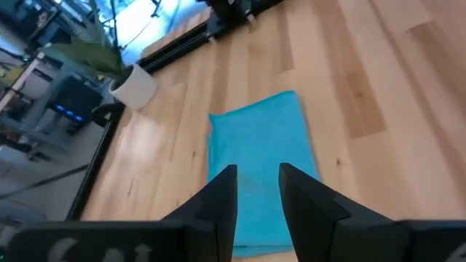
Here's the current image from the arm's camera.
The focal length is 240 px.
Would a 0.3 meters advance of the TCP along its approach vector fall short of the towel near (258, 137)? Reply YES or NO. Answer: NO
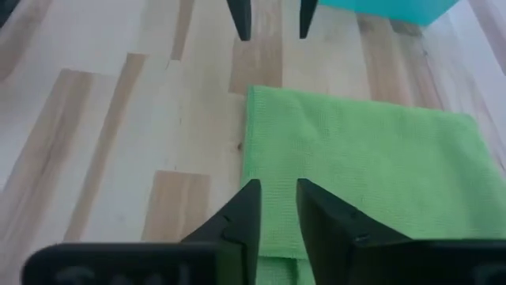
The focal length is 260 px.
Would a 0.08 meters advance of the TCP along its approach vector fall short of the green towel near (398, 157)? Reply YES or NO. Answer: YES
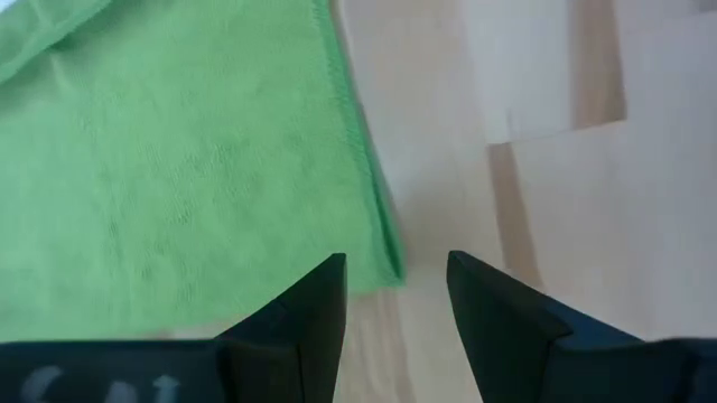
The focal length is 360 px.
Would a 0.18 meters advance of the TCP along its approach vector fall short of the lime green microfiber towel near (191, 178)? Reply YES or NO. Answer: NO
